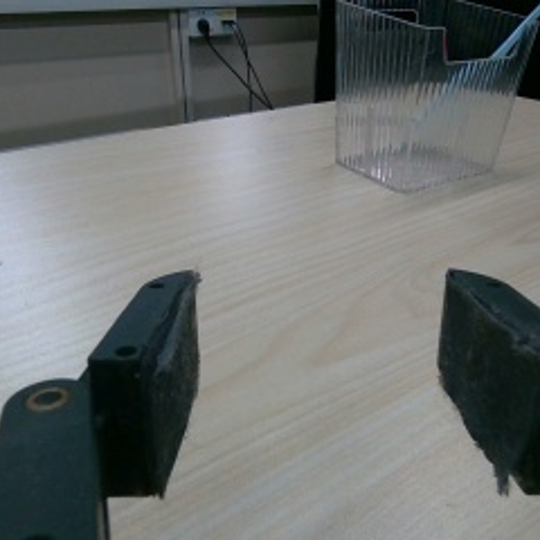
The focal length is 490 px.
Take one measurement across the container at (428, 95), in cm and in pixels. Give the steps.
Actual span ≈ 12.5 cm
Edges: (336, 95), (516, 95)
Span in pixels = 516 - 336 = 180 px
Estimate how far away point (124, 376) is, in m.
0.070
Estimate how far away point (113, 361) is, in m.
0.070
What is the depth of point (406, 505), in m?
0.140
